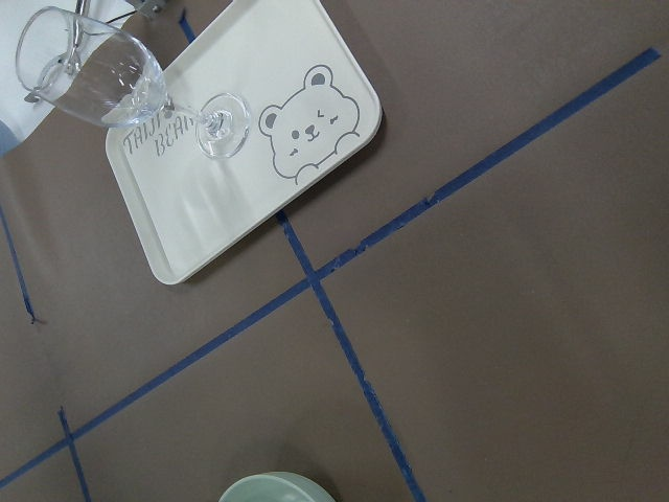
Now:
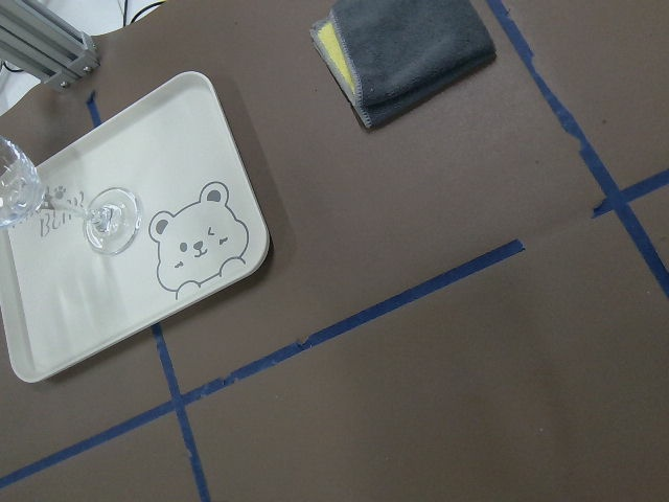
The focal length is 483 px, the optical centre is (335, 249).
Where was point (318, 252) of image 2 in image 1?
[433, 109]
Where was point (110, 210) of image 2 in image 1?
[220, 115]
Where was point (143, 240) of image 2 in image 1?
[255, 136]
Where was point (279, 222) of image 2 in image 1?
[388, 89]
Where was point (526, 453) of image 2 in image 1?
out of view
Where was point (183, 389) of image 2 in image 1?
[316, 266]
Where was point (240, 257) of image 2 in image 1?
[354, 131]
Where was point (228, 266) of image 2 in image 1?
[342, 142]
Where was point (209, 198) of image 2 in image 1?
[313, 82]
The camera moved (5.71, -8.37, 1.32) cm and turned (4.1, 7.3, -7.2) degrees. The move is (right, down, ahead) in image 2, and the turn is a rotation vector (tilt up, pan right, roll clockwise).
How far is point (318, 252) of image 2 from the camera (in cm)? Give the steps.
Same point in image 1: (433, 109)
Lens distortion: small
Without the rotation = (433, 109) rotated by (-4.1, -7.3, 7.2) degrees = (383, 157)
Disparity in y = 157 − 252 = -95 px
Pixels from centre = 157 − 249 = -92 px
Depth = (focal length × move down − pixels from centre × move ahead) ÷ disparity = (483 × (-8.37) − (-92) × 1.32) ÷ (-95) = (-4042.71 − (-121.44)) ÷ (-95) = -3921.27 ÷ (-95) = 41.3 cm
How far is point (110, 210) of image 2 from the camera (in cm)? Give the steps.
Same point in image 1: (220, 115)
Lens distortion: small
Without the rotation = (220, 115) rotated by (-4.1, -7.3, 7.2) degrees = (172, 130)
Disparity in y = 130 − 210 = -80 px
Pixels from centre = 130 − 249 = -119 px
Depth = (focal length × move down − pixels from centre × move ahead) ÷ disparity = (483 × (-8.37) − (-119) × 1.32) ÷ (-80) = (-4042.71 − (-157.08)) ÷ (-80) = -3885.63 ÷ (-80) = 48.6 cm
